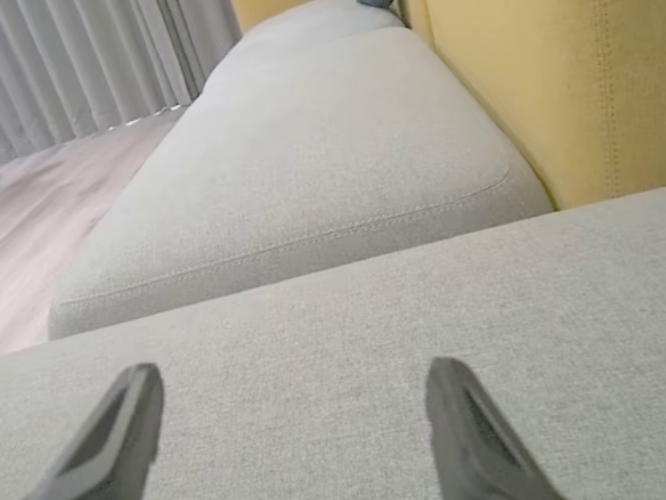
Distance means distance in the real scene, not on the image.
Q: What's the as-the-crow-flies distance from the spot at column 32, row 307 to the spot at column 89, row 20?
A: 2.53 m
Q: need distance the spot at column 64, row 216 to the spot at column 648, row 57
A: 2.23 m
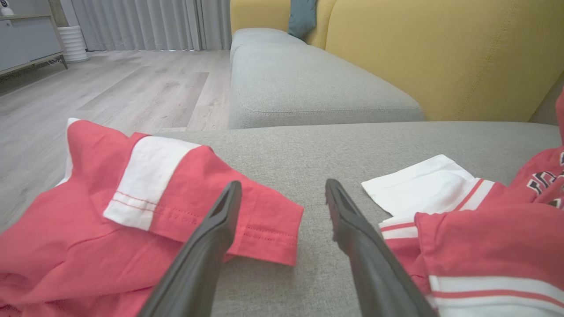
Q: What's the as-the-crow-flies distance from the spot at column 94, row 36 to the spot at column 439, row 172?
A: 4.23 m
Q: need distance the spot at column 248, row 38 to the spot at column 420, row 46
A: 1.22 m
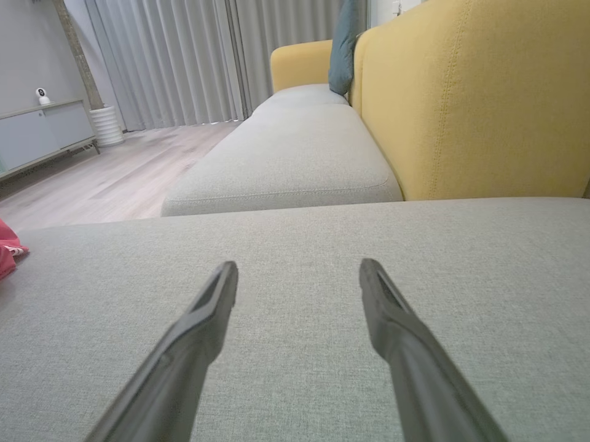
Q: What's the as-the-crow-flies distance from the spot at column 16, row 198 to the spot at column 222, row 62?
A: 2.48 m
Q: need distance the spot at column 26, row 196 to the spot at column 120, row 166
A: 0.66 m
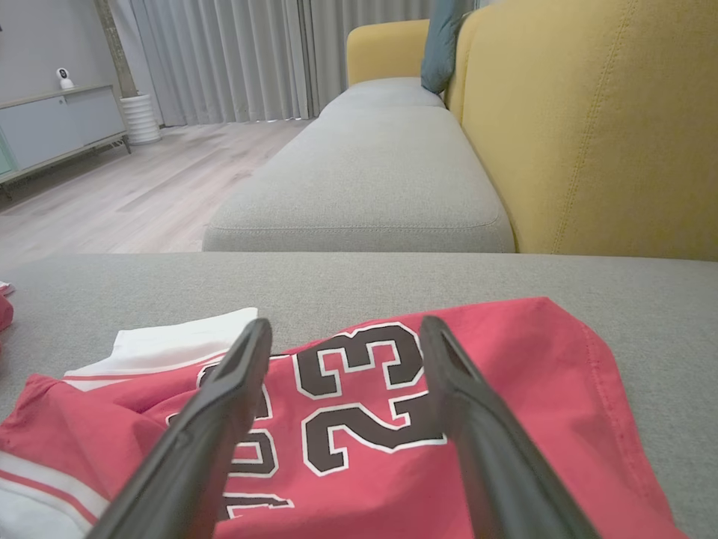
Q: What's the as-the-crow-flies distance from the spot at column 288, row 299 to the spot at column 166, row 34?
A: 4.14 m
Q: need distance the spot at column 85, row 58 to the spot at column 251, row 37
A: 1.36 m
